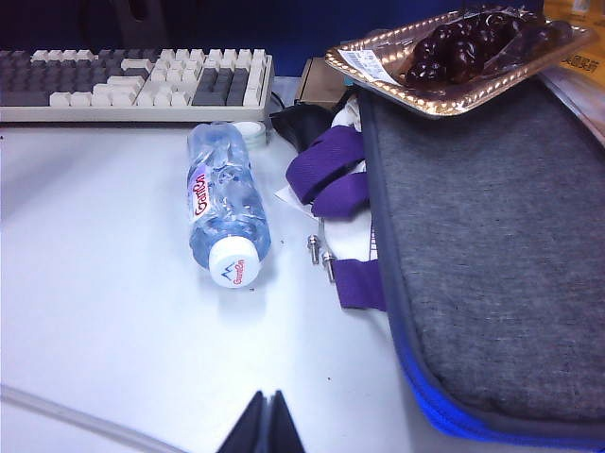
Which way is the bottle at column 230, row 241 from the fingertips, left or right, and how far? In centimetres, please. Use signs: + is left. -> +4.3
Along the approach axis, how far is the purple strap at column 357, row 277 ahead of the jaws? In centimetres, please. -> 15.9
Along the gripper's pointing direction, how far is the fingertip plane from the bottle? In centimetres, please. -> 15.8
Is the purple strap at column 357, row 277 within 4.3 cm of the gripper's line of approach? Answer yes or no. -> no
